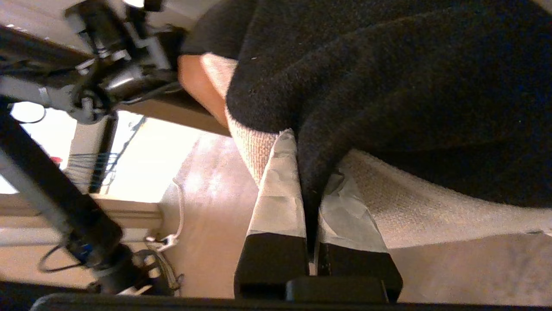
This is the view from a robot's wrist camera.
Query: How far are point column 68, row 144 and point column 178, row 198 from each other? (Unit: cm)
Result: I get 206.2 cm.
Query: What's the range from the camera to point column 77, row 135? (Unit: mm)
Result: It's about 2774 mm away.
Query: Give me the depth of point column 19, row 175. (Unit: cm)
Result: The camera is 48.9 cm from point column 19, row 175.
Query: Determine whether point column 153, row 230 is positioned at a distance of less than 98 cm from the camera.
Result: nope
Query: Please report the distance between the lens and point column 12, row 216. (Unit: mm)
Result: 1117 mm.
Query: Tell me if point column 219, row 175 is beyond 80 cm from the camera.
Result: yep
